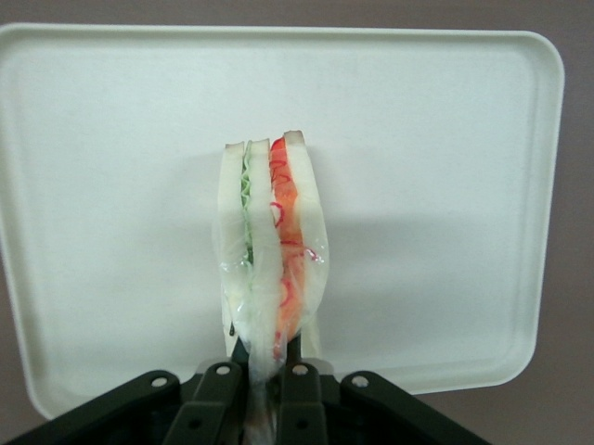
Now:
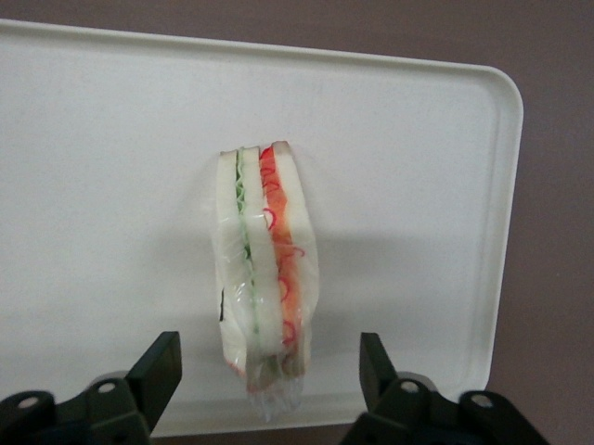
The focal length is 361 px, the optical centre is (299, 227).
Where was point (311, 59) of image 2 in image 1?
[344, 39]
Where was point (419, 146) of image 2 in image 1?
[455, 119]
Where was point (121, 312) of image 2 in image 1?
[174, 298]
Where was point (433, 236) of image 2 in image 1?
[473, 210]
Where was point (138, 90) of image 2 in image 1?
[178, 82]
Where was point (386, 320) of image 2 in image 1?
[429, 295]
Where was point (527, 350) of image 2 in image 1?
[574, 320]
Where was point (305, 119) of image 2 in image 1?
[341, 99]
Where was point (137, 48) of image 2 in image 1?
[175, 41]
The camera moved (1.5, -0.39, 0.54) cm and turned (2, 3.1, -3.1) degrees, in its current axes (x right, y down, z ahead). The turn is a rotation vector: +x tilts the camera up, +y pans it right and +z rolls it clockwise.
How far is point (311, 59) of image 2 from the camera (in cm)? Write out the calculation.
Same point in image 1: (344, 39)
Lens distortion: small
With the camera's turn undone = (344, 39) rotated by (-2, -3.1, 3.1) degrees = (333, 58)
Parallax in x = 333 − 311 = 22 px
Pixels from centre = 333 − 299 = 34 px
Depth = (focal length × move right − pixels from centre × move ahead) / parallax = (361 × 1.5 − 34 × 0.54) / 22 = (541.5 − 18.36) / 22 = 523.14 / 22 = 23.8 cm
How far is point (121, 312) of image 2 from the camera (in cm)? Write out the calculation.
Same point in image 1: (174, 298)
Lens distortion: small
With the camera's turn undone = (174, 298) rotated by (-2, -3.1, 3.1) degrees = (147, 305)
Parallax in x = 147 − 121 = 26 px
Pixels from centre = 147 − 299 = -152 px
Depth = (focal length × move right − pixels from centre × move ahead) / parallax = (361 × 1.5 − (-152) × 0.54) / 26 = (541.5 − (-82.08)) / 26 = 623.58 / 26 = 24.0 cm
